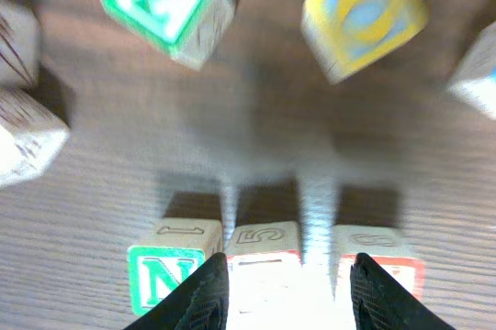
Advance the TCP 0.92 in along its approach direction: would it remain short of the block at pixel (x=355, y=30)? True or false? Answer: true
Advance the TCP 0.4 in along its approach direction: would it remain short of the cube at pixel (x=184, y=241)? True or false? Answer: true
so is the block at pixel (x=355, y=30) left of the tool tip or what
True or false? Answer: false
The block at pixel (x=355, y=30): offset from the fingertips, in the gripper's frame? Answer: Move 0.9 in to the right, 2.7 in up and 1.5 in forward.
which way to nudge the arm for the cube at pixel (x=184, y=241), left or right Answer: I'd say left.
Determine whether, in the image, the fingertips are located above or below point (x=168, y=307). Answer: In the image, the fingertips are above point (x=168, y=307).
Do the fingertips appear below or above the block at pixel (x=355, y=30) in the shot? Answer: In the shot, the fingertips are below the block at pixel (x=355, y=30).
